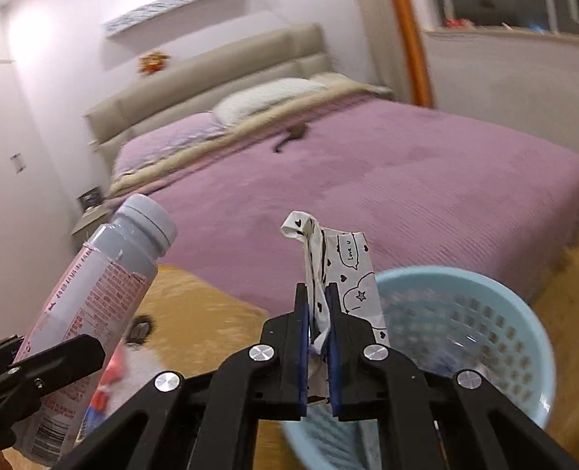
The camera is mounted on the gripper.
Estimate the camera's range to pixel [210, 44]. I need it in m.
1.91
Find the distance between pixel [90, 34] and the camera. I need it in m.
1.52
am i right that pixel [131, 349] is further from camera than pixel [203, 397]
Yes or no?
yes
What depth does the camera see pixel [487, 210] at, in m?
0.61
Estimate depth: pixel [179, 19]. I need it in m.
1.73
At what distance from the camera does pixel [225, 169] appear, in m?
1.39
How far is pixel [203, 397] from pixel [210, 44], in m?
2.43
